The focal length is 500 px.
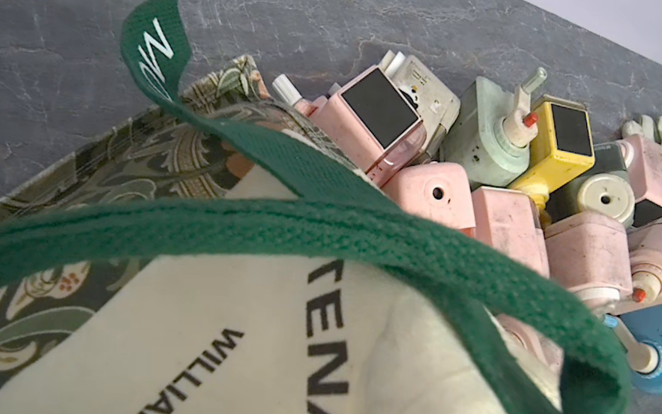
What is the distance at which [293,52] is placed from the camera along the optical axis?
43.7 cm

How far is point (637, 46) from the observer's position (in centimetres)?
73.8

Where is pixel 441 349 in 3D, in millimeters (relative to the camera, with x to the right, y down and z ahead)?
(21, 25, 92)

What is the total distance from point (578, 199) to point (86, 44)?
385 millimetres

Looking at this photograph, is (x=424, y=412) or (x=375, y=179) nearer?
(x=424, y=412)

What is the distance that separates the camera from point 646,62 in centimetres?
74.0

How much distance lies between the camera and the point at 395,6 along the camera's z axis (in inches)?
20.32

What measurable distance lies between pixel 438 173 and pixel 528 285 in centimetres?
24.5

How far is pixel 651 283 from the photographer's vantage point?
43.5 cm

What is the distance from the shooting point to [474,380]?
8.7 cm

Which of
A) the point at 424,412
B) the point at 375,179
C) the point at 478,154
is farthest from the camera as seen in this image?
the point at 478,154

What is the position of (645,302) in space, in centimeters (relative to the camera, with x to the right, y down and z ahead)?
(28.5, 8.2, 44.1)

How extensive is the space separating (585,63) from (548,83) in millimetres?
96

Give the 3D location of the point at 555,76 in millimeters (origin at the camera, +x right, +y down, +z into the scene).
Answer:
(266, -141, 609)

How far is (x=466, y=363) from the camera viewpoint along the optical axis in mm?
89

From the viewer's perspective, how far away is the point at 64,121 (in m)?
0.333

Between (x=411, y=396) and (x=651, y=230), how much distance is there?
473 mm

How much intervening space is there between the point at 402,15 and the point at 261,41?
0.165m

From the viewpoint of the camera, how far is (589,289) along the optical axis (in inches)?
14.55

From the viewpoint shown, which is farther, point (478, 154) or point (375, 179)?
point (478, 154)

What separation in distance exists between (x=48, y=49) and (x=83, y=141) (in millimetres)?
62

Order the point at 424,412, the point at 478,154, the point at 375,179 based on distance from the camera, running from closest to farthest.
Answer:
the point at 424,412 < the point at 375,179 < the point at 478,154
